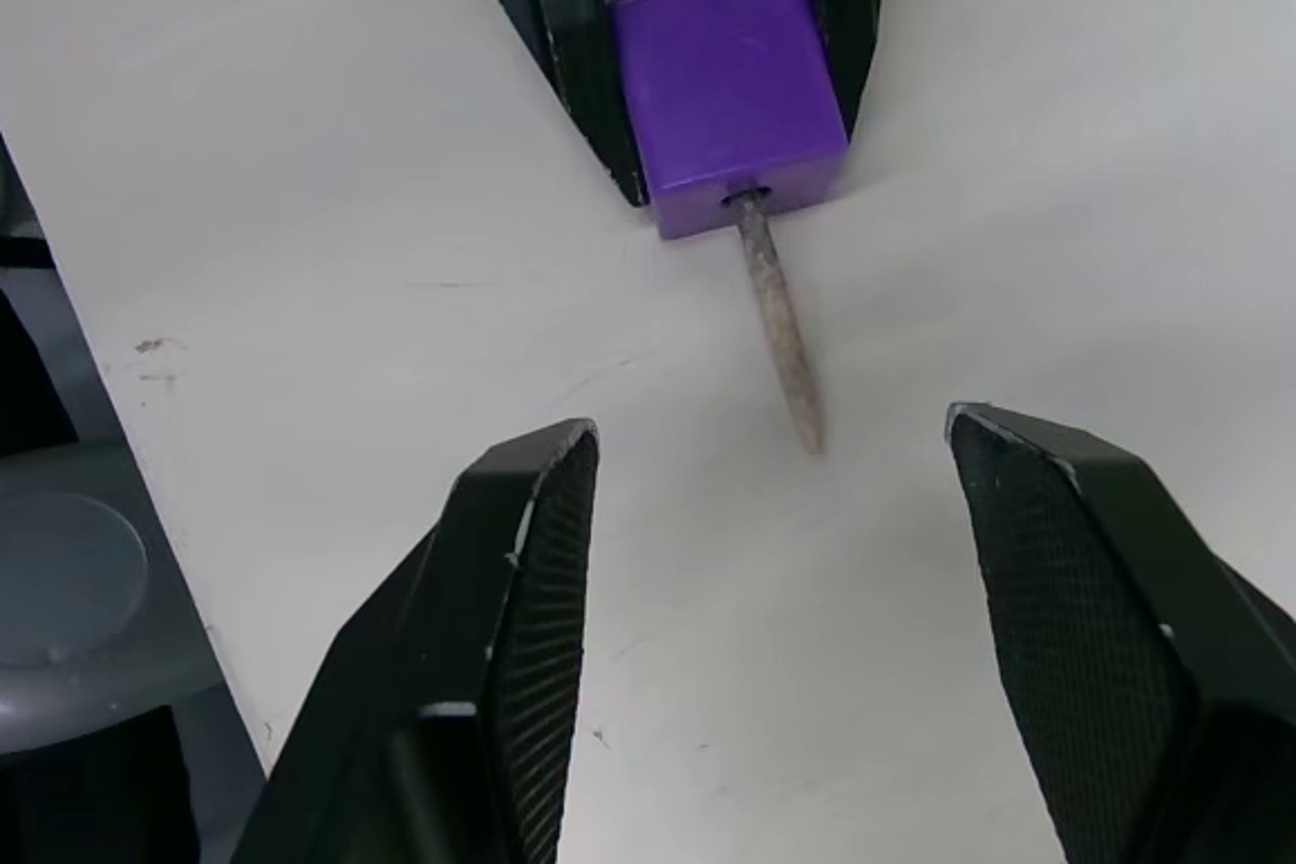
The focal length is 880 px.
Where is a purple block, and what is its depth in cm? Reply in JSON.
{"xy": [728, 92], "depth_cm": 12.4}
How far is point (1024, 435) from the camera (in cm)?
8.5
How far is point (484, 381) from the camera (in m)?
0.142
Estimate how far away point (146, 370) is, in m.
0.145
